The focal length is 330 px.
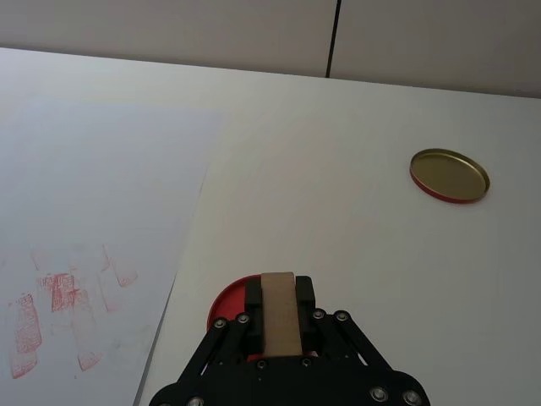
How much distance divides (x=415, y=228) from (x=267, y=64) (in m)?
0.272

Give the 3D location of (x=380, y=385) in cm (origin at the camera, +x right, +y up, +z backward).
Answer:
(3.4, -5.6, -10.1)

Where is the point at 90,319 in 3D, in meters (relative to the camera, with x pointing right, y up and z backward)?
(-0.111, -0.072, -0.205)

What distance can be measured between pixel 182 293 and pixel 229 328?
86 millimetres

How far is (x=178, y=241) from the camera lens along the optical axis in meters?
0.247

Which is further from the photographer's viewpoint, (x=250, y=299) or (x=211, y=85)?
(x=211, y=85)

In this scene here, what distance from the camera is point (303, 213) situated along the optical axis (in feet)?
0.880

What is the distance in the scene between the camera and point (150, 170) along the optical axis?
296 mm

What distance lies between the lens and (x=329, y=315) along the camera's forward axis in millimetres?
148

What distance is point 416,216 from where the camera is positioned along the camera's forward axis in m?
0.268

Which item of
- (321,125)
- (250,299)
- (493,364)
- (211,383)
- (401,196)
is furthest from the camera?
(321,125)

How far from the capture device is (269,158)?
31.0 centimetres

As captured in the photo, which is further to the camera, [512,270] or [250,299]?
[512,270]

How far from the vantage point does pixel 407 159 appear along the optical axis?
313mm

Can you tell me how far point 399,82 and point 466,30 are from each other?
83 millimetres

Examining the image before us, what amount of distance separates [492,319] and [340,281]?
98 mm

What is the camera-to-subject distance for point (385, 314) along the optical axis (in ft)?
0.699

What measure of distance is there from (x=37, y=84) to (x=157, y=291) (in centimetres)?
31.9

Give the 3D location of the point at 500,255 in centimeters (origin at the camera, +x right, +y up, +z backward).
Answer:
(17.1, -3.8, -24.5)

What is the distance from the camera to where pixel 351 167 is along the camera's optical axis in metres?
0.304

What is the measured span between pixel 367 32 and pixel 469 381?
0.345m

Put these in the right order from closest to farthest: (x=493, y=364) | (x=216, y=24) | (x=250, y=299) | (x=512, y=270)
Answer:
(x=250, y=299), (x=493, y=364), (x=512, y=270), (x=216, y=24)

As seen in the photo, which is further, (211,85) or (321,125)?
(211,85)
